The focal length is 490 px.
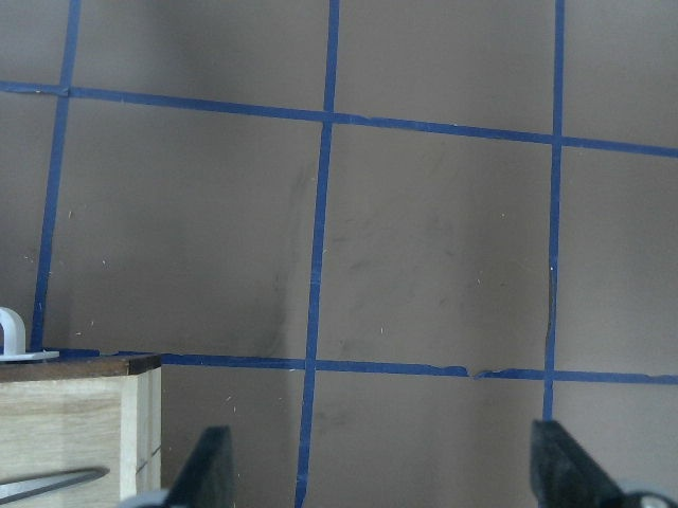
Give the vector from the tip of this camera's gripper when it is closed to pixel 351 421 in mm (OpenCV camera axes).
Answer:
(-2, 98, 300)

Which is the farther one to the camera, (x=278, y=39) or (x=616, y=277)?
(x=616, y=277)

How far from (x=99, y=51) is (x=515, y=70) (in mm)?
399

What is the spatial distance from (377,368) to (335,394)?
0.152 ft

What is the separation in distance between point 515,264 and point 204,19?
0.378 metres

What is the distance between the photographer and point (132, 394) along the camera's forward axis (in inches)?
11.28

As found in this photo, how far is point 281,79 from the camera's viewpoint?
466 millimetres

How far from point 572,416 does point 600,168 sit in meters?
0.251

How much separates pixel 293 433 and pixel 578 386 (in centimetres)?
28.4

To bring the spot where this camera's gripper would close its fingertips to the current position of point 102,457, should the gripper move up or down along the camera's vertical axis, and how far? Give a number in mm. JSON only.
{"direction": "down", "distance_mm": 76}

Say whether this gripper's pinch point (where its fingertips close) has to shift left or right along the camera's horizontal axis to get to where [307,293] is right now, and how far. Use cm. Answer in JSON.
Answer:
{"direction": "left", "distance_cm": 4.3}

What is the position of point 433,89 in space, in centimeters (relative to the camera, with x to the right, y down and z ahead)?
(9.2, -16.4, 48.3)

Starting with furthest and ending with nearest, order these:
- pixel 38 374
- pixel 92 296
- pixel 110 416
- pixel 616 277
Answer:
pixel 616 277 > pixel 92 296 > pixel 110 416 > pixel 38 374

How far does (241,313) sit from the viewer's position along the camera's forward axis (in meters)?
0.453

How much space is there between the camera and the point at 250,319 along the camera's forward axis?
17.87 inches

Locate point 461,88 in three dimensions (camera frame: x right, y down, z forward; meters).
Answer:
(0.120, -0.166, 0.487)

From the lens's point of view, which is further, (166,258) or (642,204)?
(642,204)

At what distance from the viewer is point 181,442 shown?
1.450 feet

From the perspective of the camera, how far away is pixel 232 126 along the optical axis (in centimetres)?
45.9

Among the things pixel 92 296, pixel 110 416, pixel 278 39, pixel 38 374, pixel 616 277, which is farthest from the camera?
pixel 616 277

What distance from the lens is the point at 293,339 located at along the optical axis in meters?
0.458

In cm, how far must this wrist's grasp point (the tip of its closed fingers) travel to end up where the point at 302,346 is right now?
30.3

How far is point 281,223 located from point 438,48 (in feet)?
0.765

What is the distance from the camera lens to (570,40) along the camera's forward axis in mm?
502

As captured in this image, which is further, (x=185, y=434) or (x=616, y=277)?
(x=616, y=277)

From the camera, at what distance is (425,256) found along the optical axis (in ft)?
1.561

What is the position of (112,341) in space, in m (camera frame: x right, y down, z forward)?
(-0.203, 0.076, 0.439)
